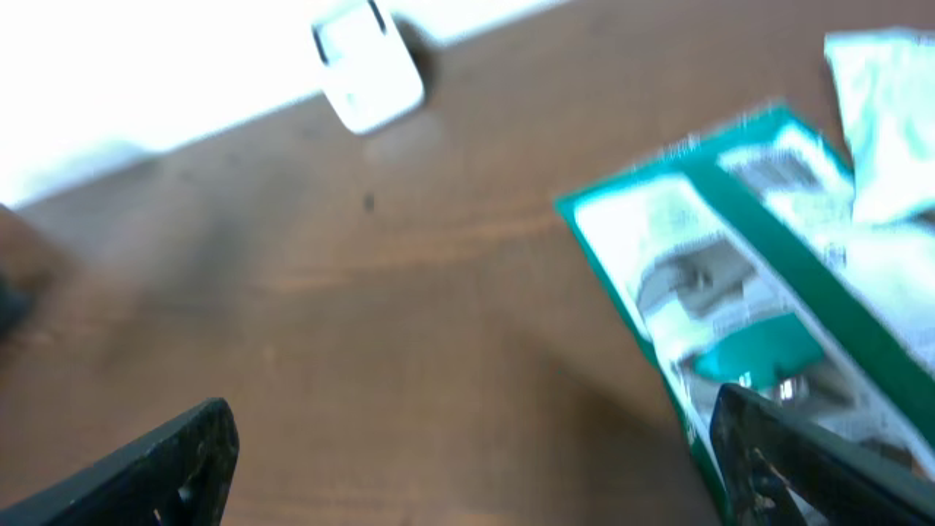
Would lining up on the package at (881, 60) mean heading right? Return a boolean. Answer: true
If we only count the gripper's forward direction, how far is the package at (881, 60) from the fingertips in centimetres? Answer: 17.6
